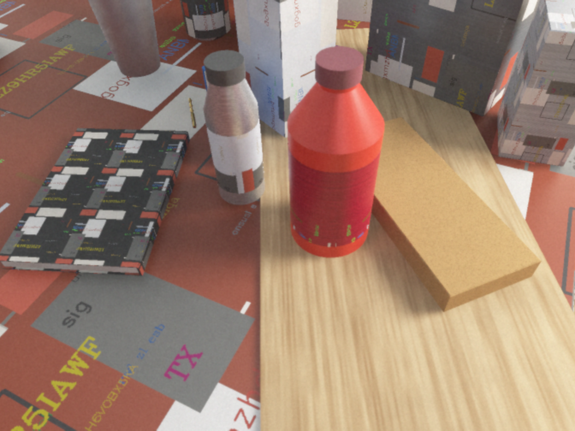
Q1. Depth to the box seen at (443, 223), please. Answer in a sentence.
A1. I'd estimate 37.3 centimeters.

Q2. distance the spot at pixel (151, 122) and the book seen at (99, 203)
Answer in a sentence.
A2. I get 14.0 centimeters.

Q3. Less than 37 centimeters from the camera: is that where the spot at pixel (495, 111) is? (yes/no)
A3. no

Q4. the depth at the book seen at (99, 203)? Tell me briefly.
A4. Roughly 41.7 centimeters.

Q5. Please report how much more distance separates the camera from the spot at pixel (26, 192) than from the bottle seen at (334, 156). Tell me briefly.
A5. 14.8 centimeters farther.

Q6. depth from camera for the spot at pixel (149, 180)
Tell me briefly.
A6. Around 43.7 centimeters.

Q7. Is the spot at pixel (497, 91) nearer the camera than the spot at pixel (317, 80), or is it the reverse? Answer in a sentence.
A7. The spot at pixel (317, 80) is closer.

